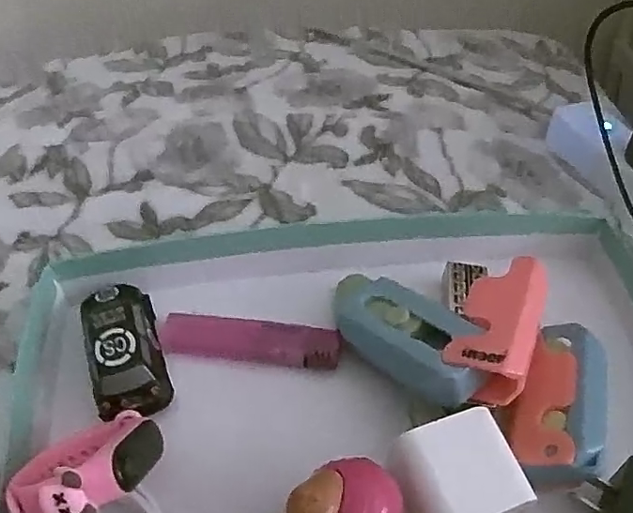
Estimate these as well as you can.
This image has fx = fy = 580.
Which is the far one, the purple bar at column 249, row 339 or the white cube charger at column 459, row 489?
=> the purple bar
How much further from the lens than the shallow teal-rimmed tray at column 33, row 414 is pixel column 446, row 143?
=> 16.3 cm
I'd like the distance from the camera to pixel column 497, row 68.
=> 47.2 cm
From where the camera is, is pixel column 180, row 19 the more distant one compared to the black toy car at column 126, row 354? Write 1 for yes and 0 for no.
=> 1
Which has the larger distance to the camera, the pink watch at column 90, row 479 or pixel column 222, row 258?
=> pixel column 222, row 258
